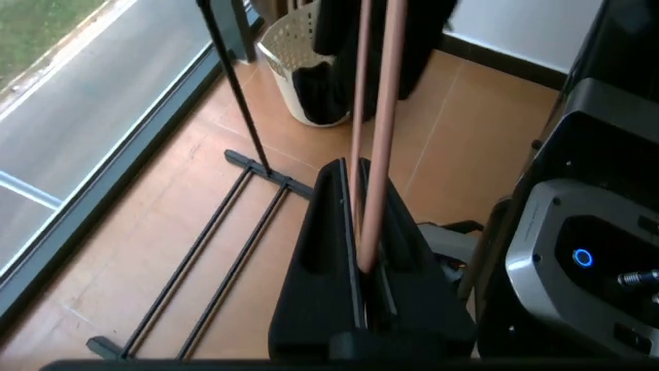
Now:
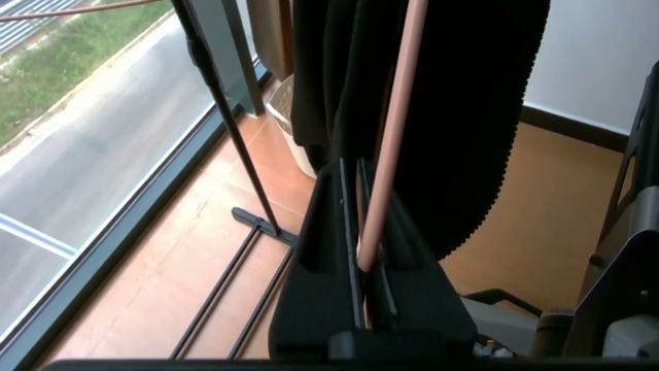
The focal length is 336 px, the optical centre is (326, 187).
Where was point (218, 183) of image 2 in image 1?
[211, 127]
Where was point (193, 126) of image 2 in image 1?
[184, 70]
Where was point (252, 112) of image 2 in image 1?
[244, 59]
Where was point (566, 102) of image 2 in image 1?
[553, 53]
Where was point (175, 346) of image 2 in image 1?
[171, 276]
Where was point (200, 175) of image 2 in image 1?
[193, 119]
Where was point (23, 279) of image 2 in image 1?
[25, 211]
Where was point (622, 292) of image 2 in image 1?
[551, 164]
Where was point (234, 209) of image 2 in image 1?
[226, 151]
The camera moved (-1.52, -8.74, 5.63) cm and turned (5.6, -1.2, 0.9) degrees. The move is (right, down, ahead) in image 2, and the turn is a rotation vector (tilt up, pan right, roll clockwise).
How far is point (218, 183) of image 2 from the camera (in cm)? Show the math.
In image 1: (211, 127)
Lens distortion: small
Corrected for the turn = (211, 127) rotated by (-5.6, 1.2, -0.9) degrees = (220, 162)
Parallax in y = 162 − 183 = -21 px
Pixels from centre = 162 − 187 = -25 px
Depth = (focal length × move down − pixels from centre × move ahead) ÷ parallax = (336 × (-8.74) − (-25) × 5.63) ÷ (-21) = (-2936.64 − (-140.75)) ÷ (-21) = -2795.89 ÷ (-21) = 133.1 cm
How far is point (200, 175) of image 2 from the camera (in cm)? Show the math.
In image 1: (193, 119)
Lens distortion: small
Corrected for the turn = (193, 119) rotated by (-5.6, 1.2, -0.9) degrees = (202, 155)
Parallax in y = 155 − 175 = -20 px
Pixels from centre = 155 − 187 = -32 px
Depth = (focal length × move down − pixels from centre × move ahead) ÷ parallax = (336 × (-8.74) − (-32) × 5.63) ÷ (-20) = (-2936.64 − (-180.16)) ÷ (-20) = -2756.48 ÷ (-20) = 137.8 cm
